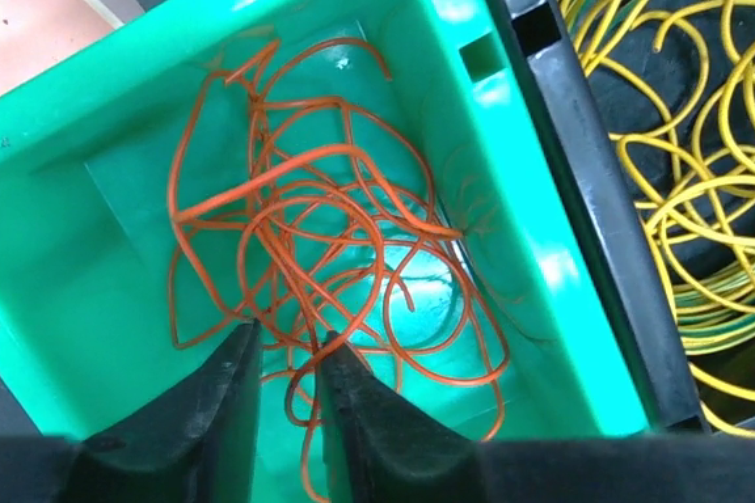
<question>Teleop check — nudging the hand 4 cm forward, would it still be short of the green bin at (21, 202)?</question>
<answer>No.</answer>
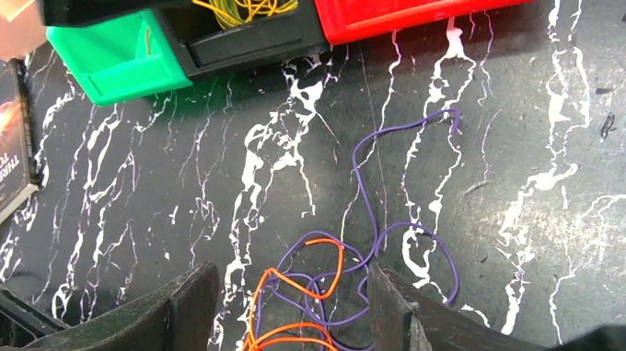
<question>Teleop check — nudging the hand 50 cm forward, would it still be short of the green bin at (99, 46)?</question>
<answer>No.</answer>
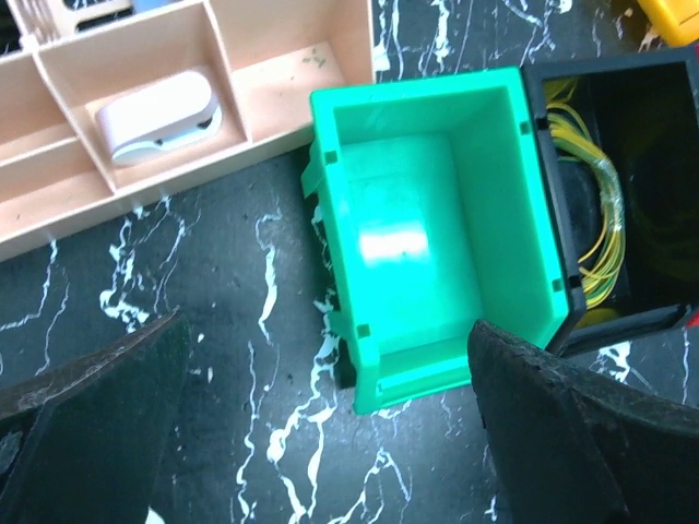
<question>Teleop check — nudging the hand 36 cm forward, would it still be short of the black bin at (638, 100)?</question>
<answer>No.</answer>
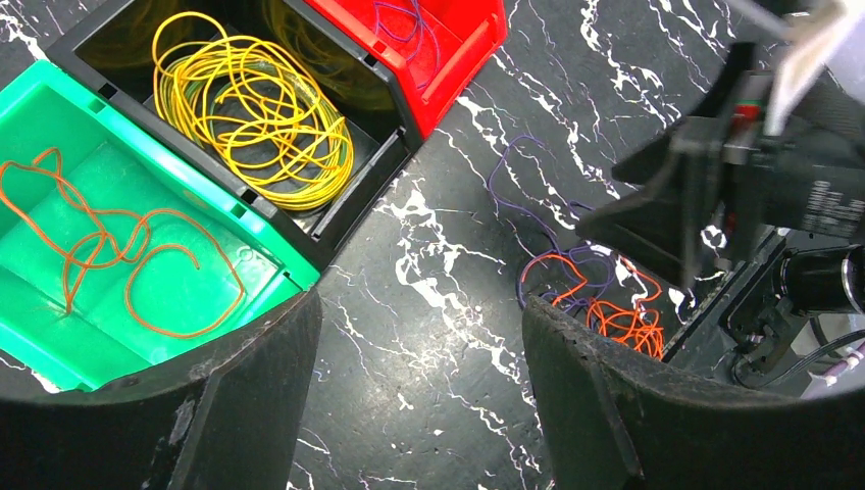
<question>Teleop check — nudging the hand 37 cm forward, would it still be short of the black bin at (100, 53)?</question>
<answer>No.</answer>
